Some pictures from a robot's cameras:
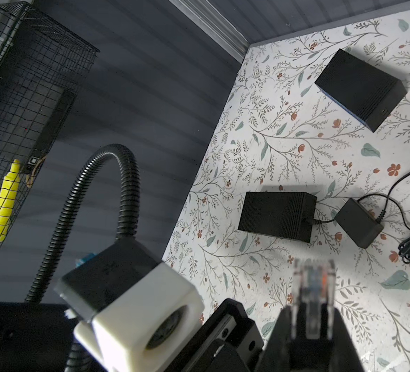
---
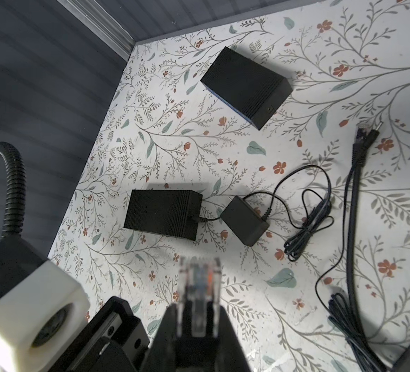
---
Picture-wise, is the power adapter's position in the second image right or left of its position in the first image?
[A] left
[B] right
[A]
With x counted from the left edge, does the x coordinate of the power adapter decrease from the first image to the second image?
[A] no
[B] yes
[B]
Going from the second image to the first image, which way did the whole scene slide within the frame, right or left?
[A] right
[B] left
[A]
